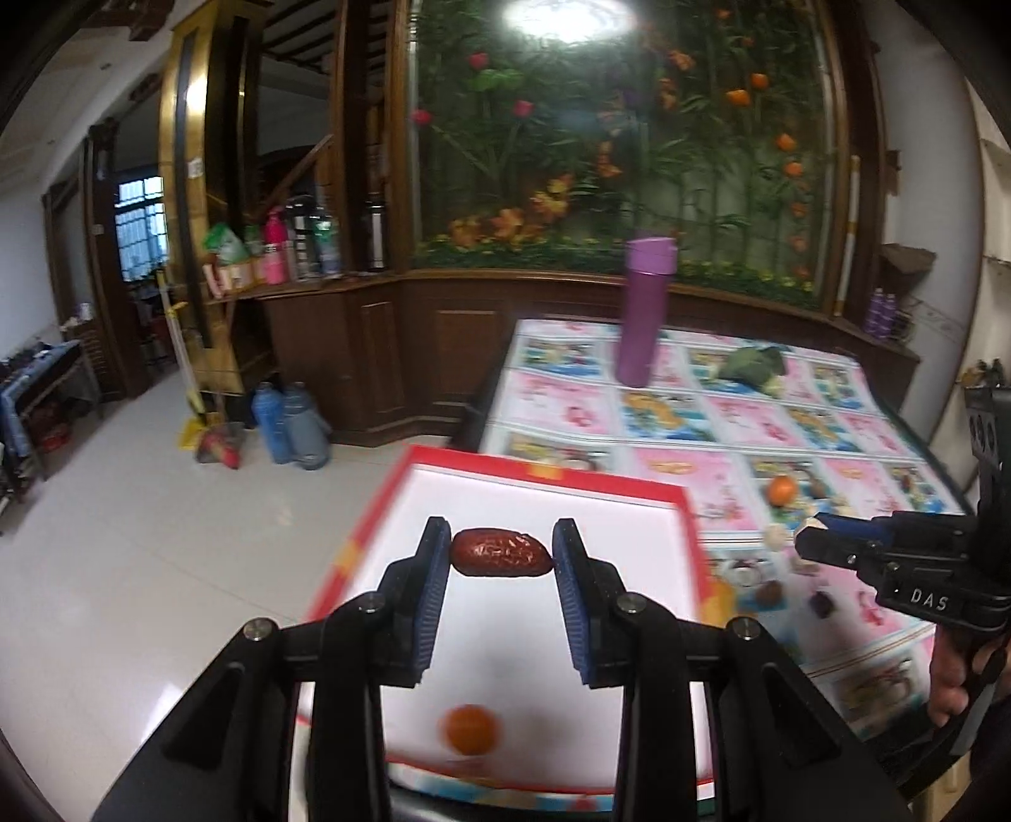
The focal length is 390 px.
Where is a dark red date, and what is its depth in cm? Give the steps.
Location: (479, 552)
Endpoints: (500, 576), (502, 529)
Span in pixels = sqrt((502 - 500)^2 + (576 - 529)^2) = 47 px
Actual span: about 1.5 cm
Distance = focal length * actual span / span in pixels = 390 * 1.5 / 47 = 12.4 cm
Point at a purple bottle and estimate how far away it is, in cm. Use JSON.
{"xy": [651, 258], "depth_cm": 45.3}
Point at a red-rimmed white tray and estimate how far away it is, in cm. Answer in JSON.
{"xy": [500, 654], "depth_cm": 22.1}
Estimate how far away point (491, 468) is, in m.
0.358
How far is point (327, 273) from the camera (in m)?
1.445
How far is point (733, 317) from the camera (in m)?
1.268
